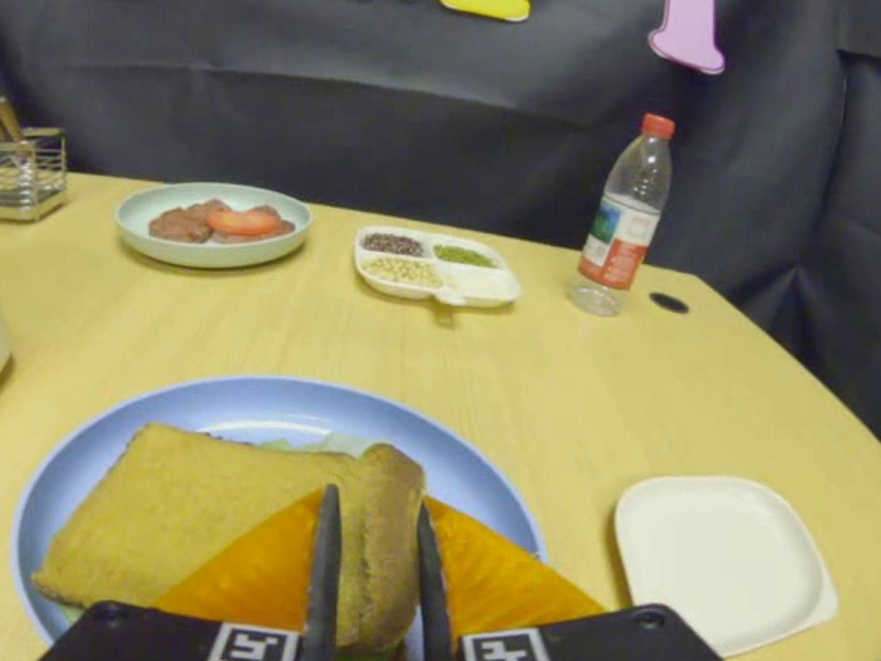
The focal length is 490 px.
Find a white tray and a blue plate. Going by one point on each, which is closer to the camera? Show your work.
White tray: at (475, 286), depth ≈ 46.2 cm
Blue plate: at (243, 408), depth ≈ 23.7 cm
Depths: 23.7 < 46.2
Closer to the camera: blue plate
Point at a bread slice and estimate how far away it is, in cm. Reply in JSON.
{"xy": [115, 568], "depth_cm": 9.8}
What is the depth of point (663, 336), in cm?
45.6
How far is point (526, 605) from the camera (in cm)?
7.8
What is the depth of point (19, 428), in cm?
19.4
